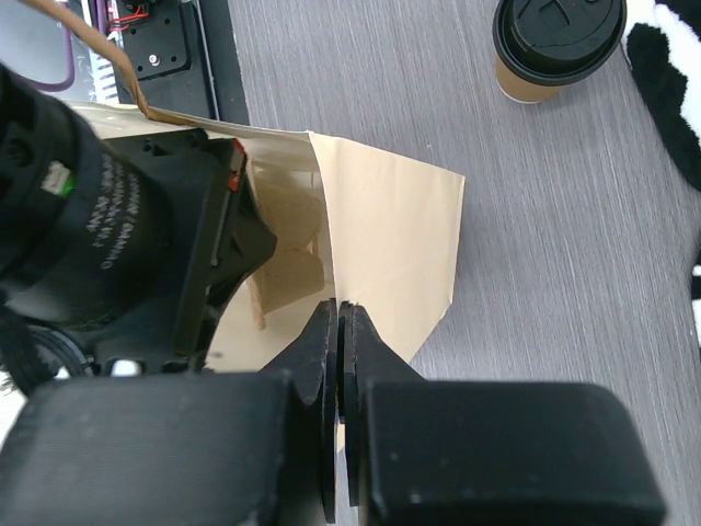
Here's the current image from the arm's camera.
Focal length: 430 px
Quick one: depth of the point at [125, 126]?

0.197m.

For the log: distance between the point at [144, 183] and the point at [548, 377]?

0.392m.

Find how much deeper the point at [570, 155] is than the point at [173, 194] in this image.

0.251m.

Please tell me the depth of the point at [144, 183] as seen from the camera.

0.126m.

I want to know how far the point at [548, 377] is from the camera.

0.402m.

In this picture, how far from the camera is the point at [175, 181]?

0.143m.

